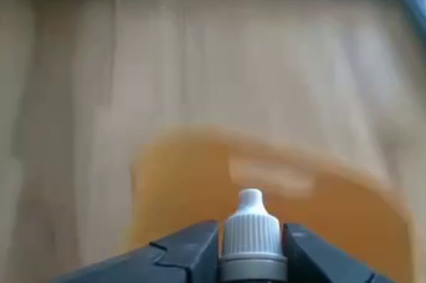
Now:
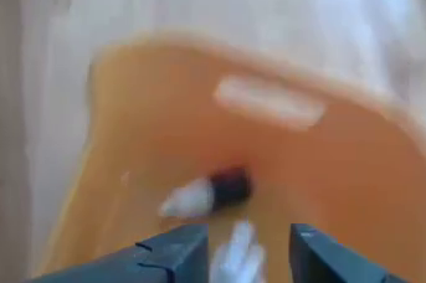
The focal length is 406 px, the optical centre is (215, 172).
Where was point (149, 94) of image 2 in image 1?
[179, 175]
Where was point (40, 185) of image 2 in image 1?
[90, 250]
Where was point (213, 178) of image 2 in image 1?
hidden
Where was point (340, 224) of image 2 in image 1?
hidden
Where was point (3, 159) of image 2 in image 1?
[60, 229]
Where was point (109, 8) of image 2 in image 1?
[144, 105]
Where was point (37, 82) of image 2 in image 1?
[88, 167]
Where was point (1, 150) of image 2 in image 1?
[59, 222]
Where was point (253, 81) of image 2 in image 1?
[260, 162]
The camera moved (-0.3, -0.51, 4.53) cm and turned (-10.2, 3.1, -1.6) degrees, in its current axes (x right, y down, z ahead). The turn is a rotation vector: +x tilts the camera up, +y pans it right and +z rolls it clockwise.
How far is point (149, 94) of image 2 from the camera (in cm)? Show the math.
In image 1: (179, 175)
Lens distortion: small
Without the rotation = (179, 175) rotated by (10.2, -3.1, 1.6) degrees = (157, 100)
Shift in x = 157 - 149 = 8 px, too small to triangulate
Depth: about 17.3 cm
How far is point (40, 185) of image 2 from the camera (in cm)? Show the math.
In image 1: (90, 250)
Lens distortion: small
Without the rotation = (90, 250) rotated by (10.2, -3.1, 1.6) degrees = (67, 174)
Shift in x = 67 - 40 = 27 px
Pixels from centre = 67 - 215 = -148 px
Depth = (focal length * move right - pixels from centre * move ahead) / shift = (406 * (-0.3) - (-148) * 4.53) / 27 = (-121.8 - (-670.44)) / 27 = 548.64 / 27 = 20.3 cm
